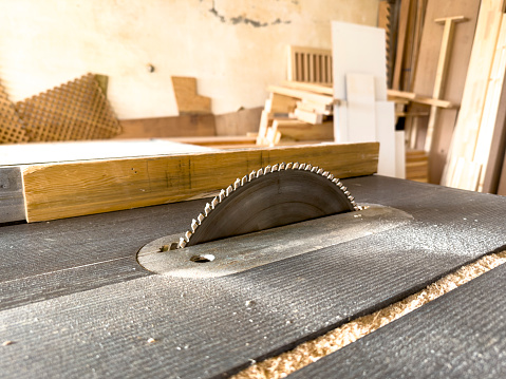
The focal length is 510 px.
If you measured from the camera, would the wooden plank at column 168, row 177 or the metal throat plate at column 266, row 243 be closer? Comparing the wooden plank at column 168, row 177 and the metal throat plate at column 266, row 243, the smaller distance from the camera belongs to the metal throat plate.
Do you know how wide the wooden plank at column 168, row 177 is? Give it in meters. A grasp on the wooden plank at column 168, row 177 requires a jaw opening of about 0.072 meters.
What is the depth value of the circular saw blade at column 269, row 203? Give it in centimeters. The depth of the circular saw blade at column 269, row 203 is 69.7 centimeters.
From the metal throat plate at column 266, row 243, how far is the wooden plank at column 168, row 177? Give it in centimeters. A straight line from the metal throat plate at column 266, row 243 to the wooden plank at column 168, row 177 would be 24.9 centimeters long.
